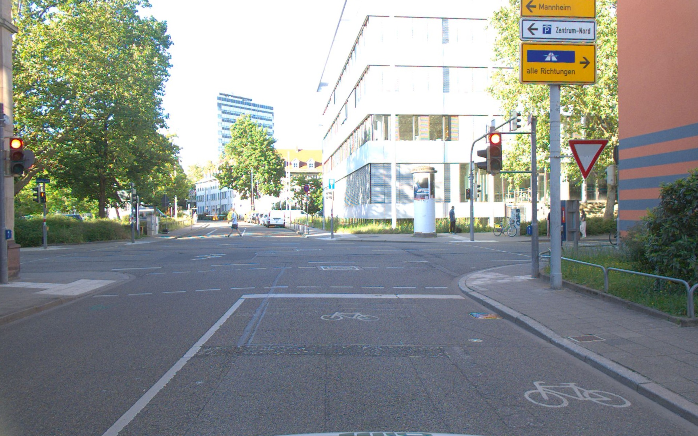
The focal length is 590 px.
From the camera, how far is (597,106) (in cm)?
3296

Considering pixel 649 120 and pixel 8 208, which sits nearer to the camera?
pixel 8 208

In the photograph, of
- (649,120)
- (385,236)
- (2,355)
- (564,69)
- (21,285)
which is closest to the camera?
(2,355)

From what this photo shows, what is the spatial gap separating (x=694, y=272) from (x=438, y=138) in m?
39.6

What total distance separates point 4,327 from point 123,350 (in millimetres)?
3328

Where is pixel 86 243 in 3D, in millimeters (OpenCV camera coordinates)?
(-15576, 1586, 34092)

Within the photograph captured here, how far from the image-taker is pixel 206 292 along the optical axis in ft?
39.6

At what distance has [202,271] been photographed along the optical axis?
16433 mm

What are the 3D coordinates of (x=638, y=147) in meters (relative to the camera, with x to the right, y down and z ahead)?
(7.96, -1.79, 16.44)

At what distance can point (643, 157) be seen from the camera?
1627 centimetres

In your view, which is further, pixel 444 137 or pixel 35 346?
pixel 444 137

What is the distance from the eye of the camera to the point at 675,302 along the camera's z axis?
835 cm

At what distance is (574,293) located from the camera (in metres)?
10.7

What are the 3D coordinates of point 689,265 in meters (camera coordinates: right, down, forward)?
(5.12, 0.74, 8.97)

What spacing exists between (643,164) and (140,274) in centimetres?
1431

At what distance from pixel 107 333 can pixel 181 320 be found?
1.09 metres

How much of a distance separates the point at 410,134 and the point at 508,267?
3654cm

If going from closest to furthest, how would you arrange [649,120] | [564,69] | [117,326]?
[117,326], [564,69], [649,120]

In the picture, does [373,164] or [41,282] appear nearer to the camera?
[41,282]

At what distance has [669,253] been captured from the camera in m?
9.13

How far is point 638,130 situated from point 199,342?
14.0 metres

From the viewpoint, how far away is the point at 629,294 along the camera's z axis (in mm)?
9435

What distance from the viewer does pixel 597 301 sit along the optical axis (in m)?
9.65
